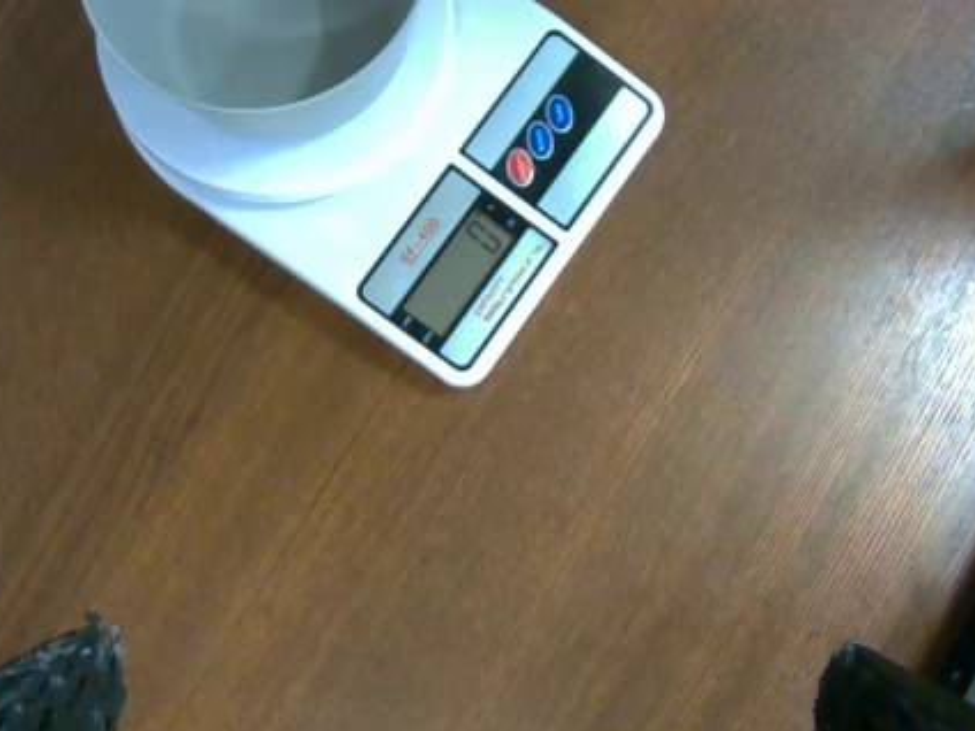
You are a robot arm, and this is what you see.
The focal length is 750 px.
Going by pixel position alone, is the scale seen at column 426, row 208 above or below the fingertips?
Above
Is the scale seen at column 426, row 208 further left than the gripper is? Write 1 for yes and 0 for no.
1
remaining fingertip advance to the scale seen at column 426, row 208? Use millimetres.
Approx. 241 millimetres
